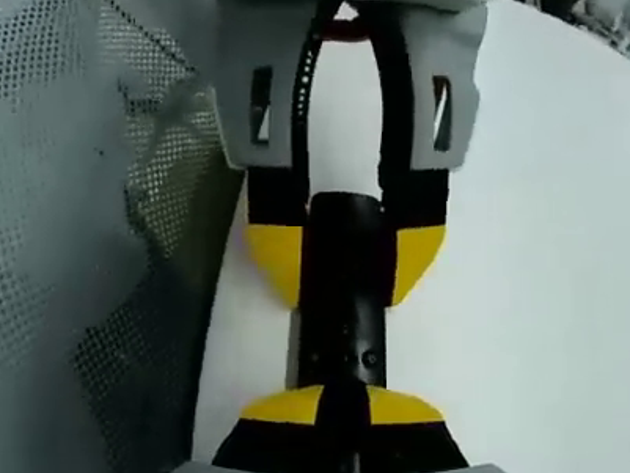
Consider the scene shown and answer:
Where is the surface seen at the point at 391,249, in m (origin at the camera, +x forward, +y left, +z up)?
(0.140, -0.033, -0.006)

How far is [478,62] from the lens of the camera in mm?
287

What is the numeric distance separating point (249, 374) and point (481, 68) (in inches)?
13.48

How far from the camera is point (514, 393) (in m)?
0.137

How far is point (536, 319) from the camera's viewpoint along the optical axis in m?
0.156

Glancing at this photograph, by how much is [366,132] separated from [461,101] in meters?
0.119

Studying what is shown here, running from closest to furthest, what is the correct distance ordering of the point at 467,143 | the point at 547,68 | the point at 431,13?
the point at 431,13, the point at 467,143, the point at 547,68

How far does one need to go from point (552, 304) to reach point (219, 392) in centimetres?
19.2

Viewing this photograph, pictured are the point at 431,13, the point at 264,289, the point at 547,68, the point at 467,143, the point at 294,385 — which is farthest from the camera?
the point at 547,68

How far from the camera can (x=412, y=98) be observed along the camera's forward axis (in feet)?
0.343

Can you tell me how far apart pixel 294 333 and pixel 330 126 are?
0.463 feet

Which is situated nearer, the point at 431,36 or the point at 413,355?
the point at 431,36

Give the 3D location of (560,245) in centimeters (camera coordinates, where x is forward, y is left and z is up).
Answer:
(18.0, -16.5, -0.8)

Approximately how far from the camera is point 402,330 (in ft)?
0.510

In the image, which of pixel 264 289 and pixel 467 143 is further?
pixel 264 289

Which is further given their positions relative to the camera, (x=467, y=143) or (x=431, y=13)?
(x=467, y=143)

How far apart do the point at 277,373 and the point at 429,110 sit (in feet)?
0.420

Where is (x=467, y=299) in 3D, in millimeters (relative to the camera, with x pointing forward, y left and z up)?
(163, -81, -35)

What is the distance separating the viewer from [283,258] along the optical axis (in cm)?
14.0

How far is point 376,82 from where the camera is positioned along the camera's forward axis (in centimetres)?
25.0

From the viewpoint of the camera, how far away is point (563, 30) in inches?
16.44

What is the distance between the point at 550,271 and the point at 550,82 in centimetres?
27.0

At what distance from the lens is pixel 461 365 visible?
14.6 centimetres
